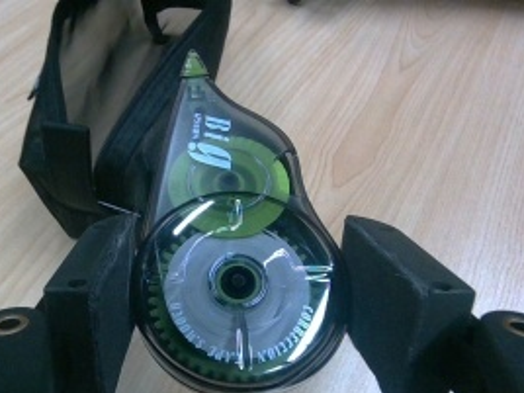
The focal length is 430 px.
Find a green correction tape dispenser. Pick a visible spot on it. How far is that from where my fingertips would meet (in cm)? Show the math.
Where the fingertips would meet: at (235, 263), depth ≈ 11.4 cm
Green correction tape dispenser: at (241, 296), depth ≈ 9.3 cm
Forward = object depth - fingertip depth = 9.3 - 11.4 = -2.1 cm
Right of the fingertips ≈ 0.0 cm
Down from the fingertips ≈ 0.6 cm
Distance = √(forward² + right² + down²) = √((-2.1)² + 0.0² + 0.6²) = 2.2 cm
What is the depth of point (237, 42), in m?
0.329
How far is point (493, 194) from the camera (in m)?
0.239
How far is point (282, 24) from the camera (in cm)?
34.1
